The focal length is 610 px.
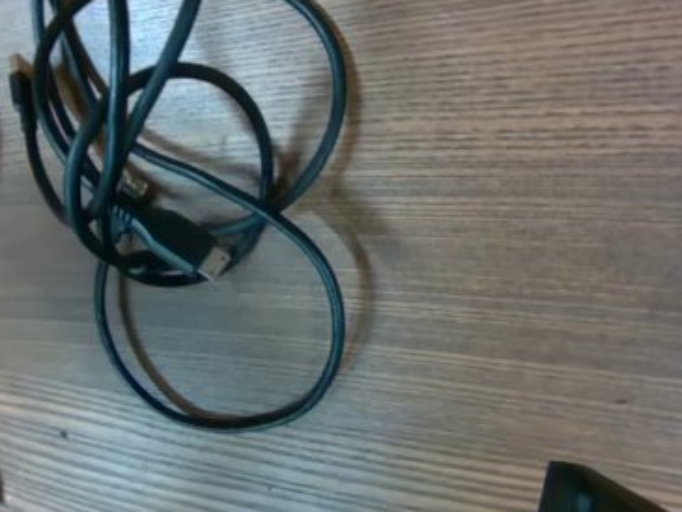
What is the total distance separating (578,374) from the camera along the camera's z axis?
243mm

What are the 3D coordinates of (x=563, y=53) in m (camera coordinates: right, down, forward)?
(0.076, -0.070, 0.222)

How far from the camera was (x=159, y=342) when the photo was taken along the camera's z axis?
301 mm

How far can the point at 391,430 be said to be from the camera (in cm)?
27.2

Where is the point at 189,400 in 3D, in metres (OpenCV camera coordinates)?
(-0.078, 0.074, 0.303)

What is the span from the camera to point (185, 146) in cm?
27.3

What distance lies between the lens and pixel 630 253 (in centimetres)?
23.0

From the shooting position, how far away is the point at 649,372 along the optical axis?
0.236 m

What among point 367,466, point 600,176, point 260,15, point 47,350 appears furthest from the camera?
point 47,350

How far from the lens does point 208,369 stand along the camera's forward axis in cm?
29.5

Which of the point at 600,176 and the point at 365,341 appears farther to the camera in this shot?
the point at 365,341

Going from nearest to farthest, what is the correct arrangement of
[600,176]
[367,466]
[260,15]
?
[600,176], [260,15], [367,466]

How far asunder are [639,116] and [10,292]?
0.317m

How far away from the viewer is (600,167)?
0.743 feet

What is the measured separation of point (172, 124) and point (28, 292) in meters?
0.137

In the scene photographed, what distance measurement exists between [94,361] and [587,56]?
27.0 cm

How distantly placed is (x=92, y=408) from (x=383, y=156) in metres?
0.215

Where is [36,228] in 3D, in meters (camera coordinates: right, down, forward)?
(-0.165, -0.015, 0.311)

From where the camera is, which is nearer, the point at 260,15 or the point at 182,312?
the point at 260,15

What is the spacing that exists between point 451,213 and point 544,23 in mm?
74

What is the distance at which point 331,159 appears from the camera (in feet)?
0.834

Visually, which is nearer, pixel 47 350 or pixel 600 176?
pixel 600 176

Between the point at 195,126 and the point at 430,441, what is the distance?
0.571ft
